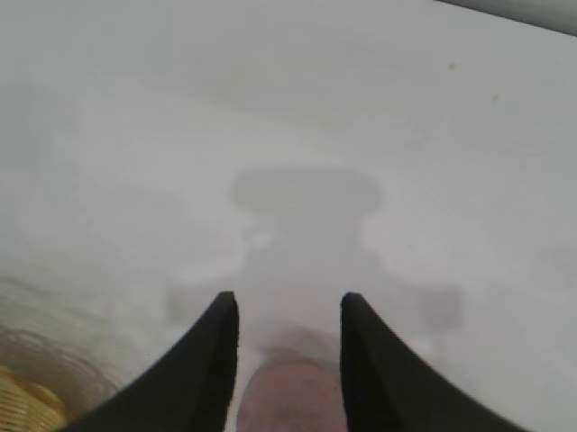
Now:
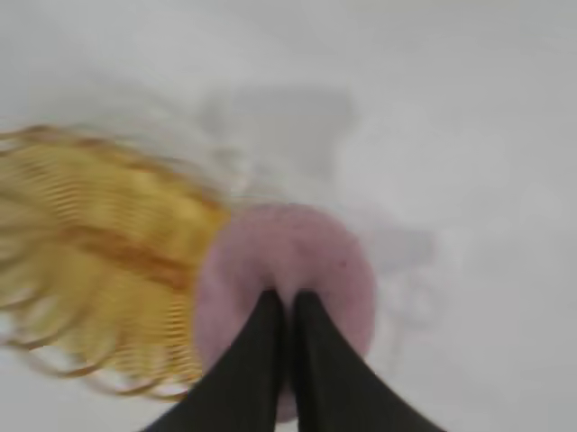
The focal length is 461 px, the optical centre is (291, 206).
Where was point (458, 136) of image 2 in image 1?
[285, 248]
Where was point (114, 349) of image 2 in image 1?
out of view
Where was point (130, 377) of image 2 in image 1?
out of view
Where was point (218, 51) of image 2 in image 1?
[48, 228]
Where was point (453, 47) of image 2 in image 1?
[258, 171]
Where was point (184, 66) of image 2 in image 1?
[20, 248]
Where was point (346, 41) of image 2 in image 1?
[161, 190]
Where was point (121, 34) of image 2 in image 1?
out of view
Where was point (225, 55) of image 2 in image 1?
[55, 229]
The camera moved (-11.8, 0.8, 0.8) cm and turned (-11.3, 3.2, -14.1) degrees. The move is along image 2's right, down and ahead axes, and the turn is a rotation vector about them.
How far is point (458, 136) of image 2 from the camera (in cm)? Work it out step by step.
Same point in image 1: (285, 248)
Lens distortion: small
With the camera's turn undone = (285, 248) rotated by (11.3, -3.2, 14.1) degrees = (260, 152)
Disparity in x = 260 − 458 = -198 px
Pixels from centre = 260 − 291 = -31 px
Depth = (focal length × move right − pixels from centre × move ahead) ÷ disparity = (461 × (-11.8) − (-31) × 0.8) ÷ (-198) = (-5439.8 − (-24.8)) ÷ (-198) = -5415 ÷ (-198) = 27.3 cm
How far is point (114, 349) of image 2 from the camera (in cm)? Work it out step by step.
Same point in image 1: out of view, so can't triangulate
Estimated depth ≈ 28.3 cm
